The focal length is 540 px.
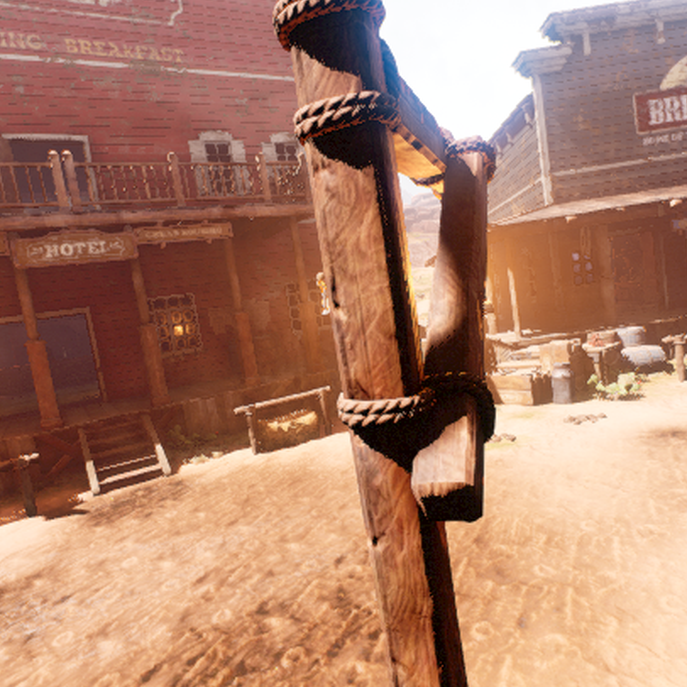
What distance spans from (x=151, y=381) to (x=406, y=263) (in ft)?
35.3

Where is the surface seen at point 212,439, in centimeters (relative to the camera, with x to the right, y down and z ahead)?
(-264, 195, 1095)

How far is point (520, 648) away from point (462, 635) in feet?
1.40

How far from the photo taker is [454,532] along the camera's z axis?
5.57m

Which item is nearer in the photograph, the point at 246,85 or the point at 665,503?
the point at 665,503

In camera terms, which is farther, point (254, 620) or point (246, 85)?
point (246, 85)

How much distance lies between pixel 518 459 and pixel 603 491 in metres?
1.60

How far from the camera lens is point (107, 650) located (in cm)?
438

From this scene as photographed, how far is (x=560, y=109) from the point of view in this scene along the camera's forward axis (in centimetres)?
1432

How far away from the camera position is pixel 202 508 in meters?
7.50

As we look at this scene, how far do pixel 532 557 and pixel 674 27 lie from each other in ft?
50.3

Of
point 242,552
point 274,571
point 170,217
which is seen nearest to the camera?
point 274,571

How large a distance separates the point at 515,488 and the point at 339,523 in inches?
85.3

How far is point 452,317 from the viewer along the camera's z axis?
4.66 feet

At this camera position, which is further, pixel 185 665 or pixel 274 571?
pixel 274 571

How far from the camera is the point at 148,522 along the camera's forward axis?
7.25 metres

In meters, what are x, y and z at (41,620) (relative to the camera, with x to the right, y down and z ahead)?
(-2.83, 2.61, 5.07)

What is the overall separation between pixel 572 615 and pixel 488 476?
122 inches

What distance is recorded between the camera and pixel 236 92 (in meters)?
14.9

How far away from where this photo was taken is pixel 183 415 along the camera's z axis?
11396 millimetres

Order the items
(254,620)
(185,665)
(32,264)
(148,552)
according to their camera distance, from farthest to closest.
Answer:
(32,264), (148,552), (254,620), (185,665)

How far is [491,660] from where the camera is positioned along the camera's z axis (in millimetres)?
3562

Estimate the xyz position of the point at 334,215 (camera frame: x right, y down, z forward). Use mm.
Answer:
(-19, -272, 1170)
